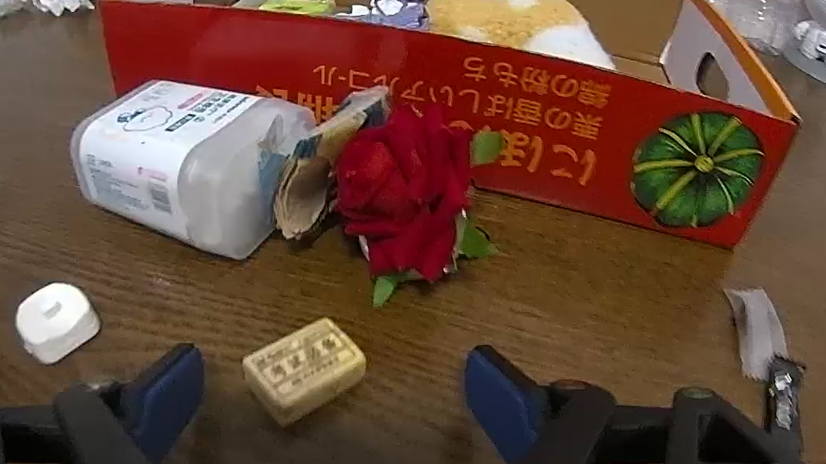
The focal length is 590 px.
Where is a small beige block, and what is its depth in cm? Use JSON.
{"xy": [303, 369], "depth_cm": 16.9}
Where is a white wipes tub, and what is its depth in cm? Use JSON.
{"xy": [183, 165], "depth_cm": 19.9}
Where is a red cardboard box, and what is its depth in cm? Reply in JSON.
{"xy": [529, 130], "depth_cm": 23.2}
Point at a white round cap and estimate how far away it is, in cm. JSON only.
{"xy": [57, 324], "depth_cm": 18.2}
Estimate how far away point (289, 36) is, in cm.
24.1
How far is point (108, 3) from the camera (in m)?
0.26
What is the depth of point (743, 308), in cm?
19.5
